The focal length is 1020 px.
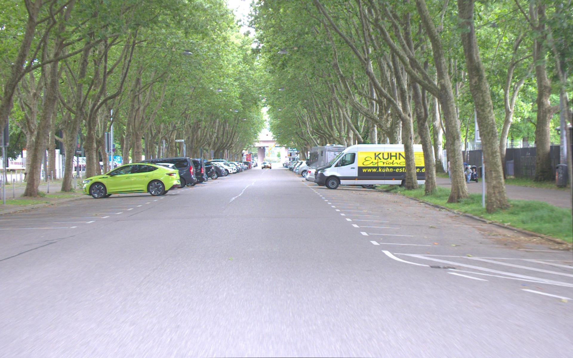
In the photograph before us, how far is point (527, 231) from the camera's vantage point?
2671cm

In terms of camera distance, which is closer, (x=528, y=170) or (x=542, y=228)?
(x=542, y=228)

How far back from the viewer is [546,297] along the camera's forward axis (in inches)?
489

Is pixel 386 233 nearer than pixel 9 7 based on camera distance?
Yes

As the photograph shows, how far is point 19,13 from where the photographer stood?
5728 centimetres

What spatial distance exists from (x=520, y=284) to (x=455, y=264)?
2761mm

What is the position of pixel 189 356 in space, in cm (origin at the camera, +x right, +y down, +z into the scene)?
(-76, 142, 810)

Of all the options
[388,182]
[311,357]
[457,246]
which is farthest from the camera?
[388,182]

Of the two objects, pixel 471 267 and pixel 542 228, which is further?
pixel 542 228

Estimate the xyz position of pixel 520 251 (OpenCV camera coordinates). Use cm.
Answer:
(467, 150, 2026)

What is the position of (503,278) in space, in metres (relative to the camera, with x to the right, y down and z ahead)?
(3.13, 1.47, 14.63)

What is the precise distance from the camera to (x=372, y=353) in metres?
8.29

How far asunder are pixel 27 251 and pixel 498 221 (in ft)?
53.5

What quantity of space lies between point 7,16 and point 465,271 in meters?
48.1

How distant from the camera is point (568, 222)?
88.2 ft

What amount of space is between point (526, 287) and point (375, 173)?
4467 centimetres

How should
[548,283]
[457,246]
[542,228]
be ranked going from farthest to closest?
[542,228] > [457,246] > [548,283]

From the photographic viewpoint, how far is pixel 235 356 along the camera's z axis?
8183mm

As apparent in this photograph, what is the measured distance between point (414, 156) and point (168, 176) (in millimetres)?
13776

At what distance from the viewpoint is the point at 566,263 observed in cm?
1792

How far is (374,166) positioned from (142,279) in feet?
149

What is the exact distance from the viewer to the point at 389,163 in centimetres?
5820

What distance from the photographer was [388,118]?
6887 centimetres
